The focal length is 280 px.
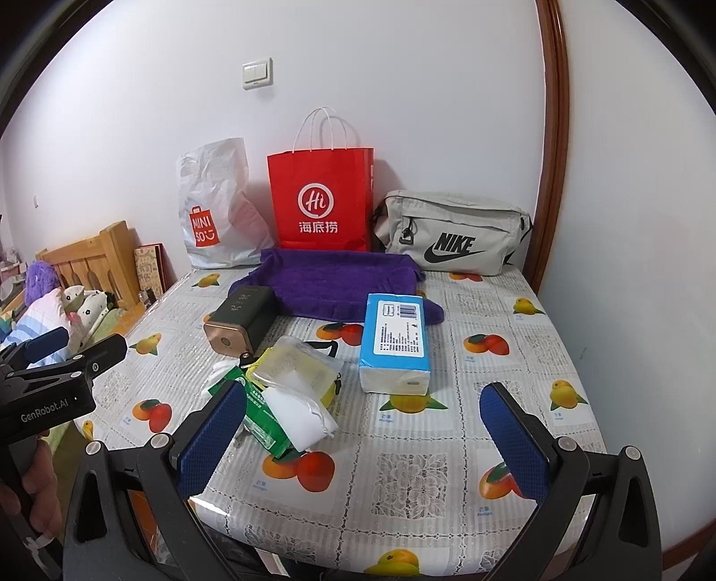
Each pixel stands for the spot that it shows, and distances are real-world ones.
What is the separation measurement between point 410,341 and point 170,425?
36.2cm

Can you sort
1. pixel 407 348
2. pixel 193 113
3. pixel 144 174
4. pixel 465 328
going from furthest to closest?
pixel 144 174, pixel 193 113, pixel 465 328, pixel 407 348

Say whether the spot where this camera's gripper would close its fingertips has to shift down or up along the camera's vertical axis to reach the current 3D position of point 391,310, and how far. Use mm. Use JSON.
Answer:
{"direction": "up", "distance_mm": 27}

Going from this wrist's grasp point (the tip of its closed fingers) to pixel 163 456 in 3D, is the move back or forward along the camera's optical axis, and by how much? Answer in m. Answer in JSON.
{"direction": "back", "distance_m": 0.075}

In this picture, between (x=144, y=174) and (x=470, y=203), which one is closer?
(x=470, y=203)

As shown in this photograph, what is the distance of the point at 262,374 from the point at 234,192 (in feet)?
1.49

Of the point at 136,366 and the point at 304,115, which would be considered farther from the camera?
the point at 304,115

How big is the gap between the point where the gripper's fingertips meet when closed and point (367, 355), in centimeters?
21.1

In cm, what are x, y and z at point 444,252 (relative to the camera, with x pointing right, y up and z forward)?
(18.3, 11.7, 60.0)

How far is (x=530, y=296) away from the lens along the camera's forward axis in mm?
551

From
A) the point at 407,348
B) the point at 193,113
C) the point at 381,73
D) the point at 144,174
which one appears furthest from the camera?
the point at 144,174

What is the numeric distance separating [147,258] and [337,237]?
78.0cm

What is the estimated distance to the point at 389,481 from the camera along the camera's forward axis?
0.823 feet

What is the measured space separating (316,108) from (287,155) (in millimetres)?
178

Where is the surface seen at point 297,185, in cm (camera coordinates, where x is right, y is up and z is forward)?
(-15.3, 27.1, 57.7)

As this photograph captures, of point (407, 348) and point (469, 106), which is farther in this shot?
point (469, 106)

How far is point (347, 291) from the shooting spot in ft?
1.82

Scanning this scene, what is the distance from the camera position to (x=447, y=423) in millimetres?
311

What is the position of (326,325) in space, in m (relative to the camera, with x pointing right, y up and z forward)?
(-0.065, -0.038, 0.475)

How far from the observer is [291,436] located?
0.859ft

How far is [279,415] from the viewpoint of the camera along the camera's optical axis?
272 millimetres

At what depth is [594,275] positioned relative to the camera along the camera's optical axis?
1.523 feet

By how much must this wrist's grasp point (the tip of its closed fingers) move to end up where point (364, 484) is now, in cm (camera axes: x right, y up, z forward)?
(0.0, -15.6, 11.9)

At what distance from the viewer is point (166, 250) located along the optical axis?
0.83 meters

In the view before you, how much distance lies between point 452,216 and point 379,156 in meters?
0.25

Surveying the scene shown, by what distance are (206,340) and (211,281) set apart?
224mm

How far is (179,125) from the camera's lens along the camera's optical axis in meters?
0.58
